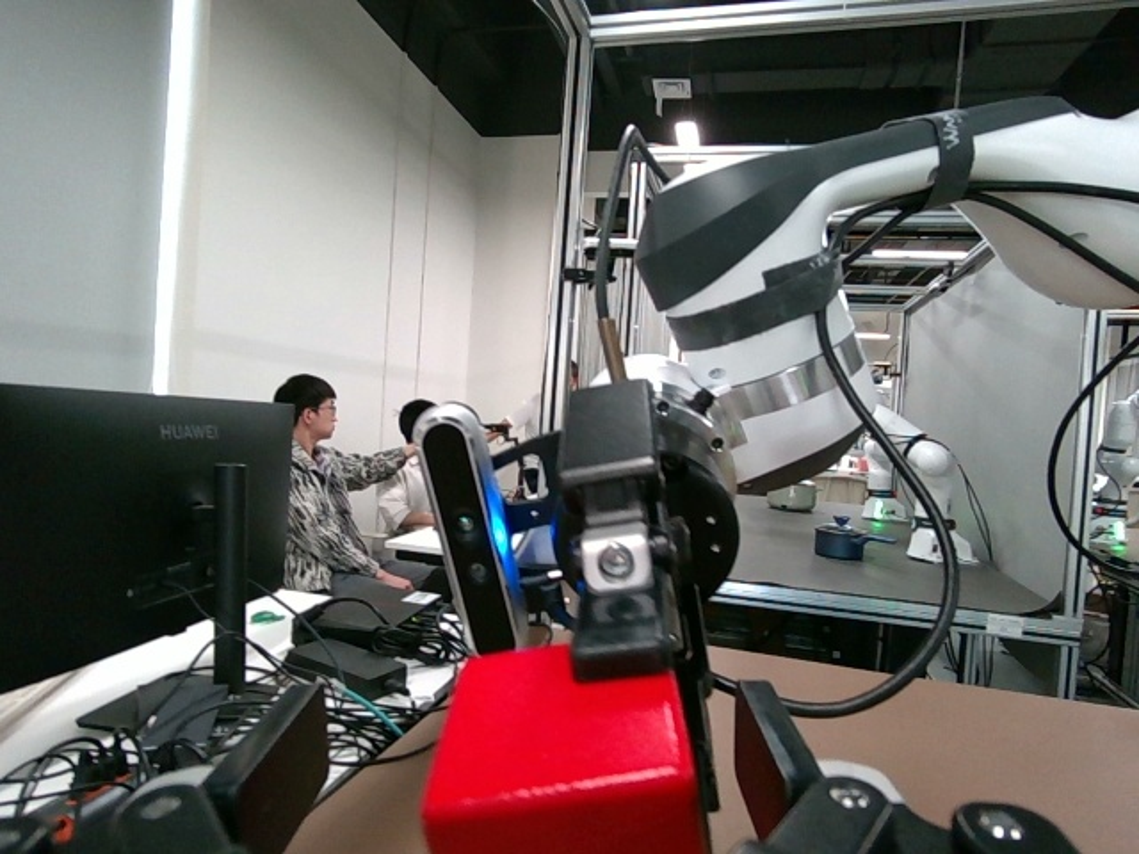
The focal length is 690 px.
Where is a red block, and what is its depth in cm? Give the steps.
Position in the image: (556, 764)
Edge pixels: (438, 749), (689, 749)
Size in the image = 689 - 438 = 251 px
Actual size ~ 4.7 cm
Distance from the camera = focal length * actual size / size in the image = 690 * 4.7 / 251 = 12.9 cm
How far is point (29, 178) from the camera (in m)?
2.198
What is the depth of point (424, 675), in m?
1.083
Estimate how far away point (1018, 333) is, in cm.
242.9
